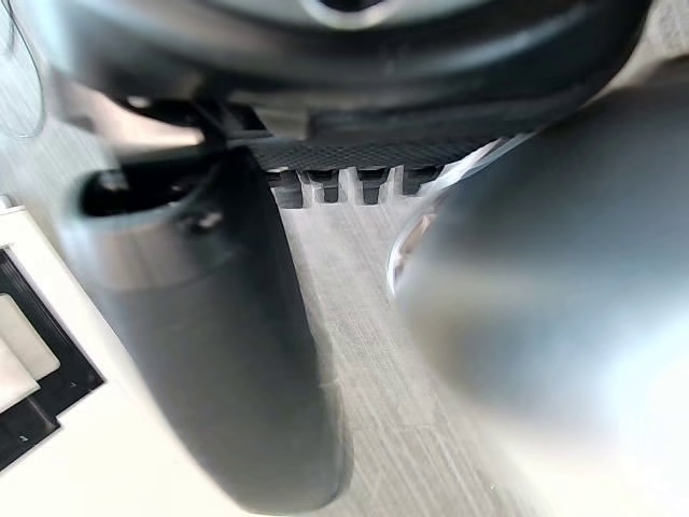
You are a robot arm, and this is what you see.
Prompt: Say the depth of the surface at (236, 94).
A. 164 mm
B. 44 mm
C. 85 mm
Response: B

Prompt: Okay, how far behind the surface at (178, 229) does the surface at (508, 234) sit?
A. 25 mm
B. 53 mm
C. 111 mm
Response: B

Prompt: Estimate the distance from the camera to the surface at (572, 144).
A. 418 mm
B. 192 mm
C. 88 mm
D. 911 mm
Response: C

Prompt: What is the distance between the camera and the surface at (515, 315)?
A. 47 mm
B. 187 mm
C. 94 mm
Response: C

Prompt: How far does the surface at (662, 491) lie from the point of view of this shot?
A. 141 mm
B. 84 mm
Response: B

